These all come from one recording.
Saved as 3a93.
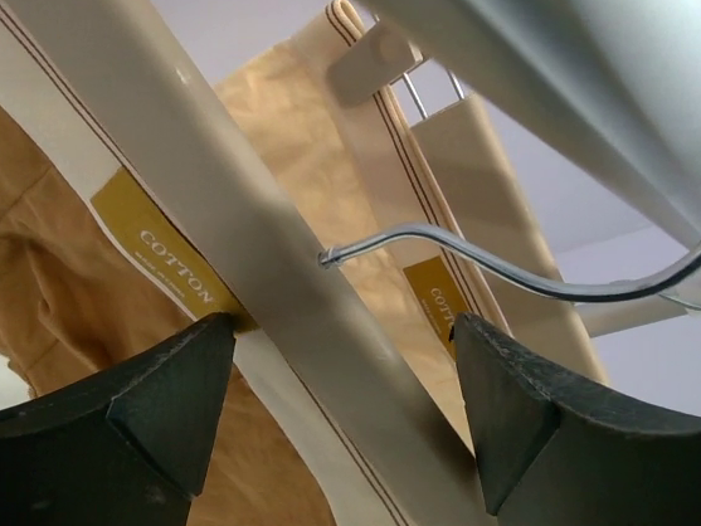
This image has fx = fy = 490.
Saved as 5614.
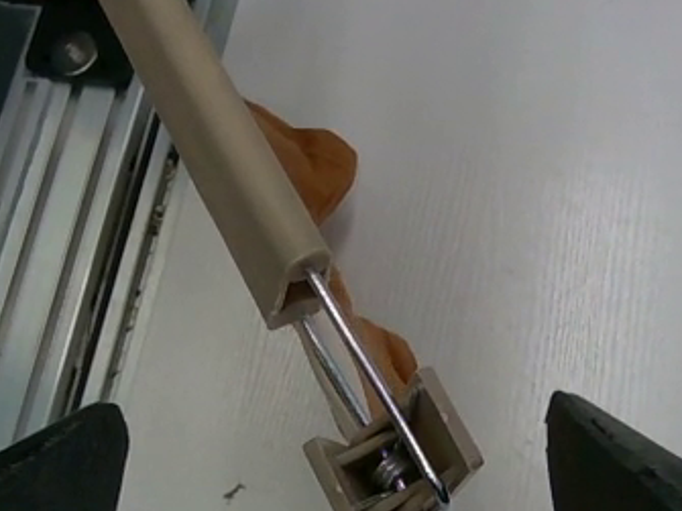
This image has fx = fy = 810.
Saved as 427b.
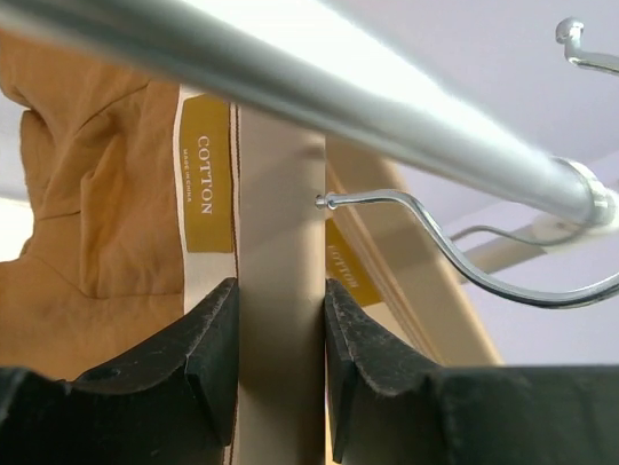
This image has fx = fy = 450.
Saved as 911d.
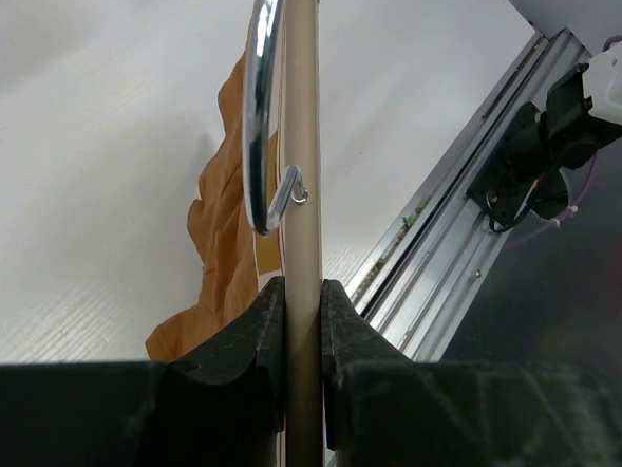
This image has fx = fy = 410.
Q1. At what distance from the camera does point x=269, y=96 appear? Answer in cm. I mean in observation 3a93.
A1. 23.0 centimeters

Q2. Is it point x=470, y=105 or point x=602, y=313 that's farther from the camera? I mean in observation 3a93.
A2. Point x=602, y=313

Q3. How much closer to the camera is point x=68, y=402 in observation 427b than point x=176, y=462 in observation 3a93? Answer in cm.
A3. 6.6 centimeters

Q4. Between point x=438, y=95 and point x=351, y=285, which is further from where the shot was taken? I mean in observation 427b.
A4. Point x=351, y=285

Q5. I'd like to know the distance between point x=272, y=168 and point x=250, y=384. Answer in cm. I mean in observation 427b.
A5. 6.1 centimeters

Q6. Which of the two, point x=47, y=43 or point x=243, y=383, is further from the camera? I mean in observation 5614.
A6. Point x=47, y=43

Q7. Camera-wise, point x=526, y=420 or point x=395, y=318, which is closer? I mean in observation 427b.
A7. Point x=526, y=420

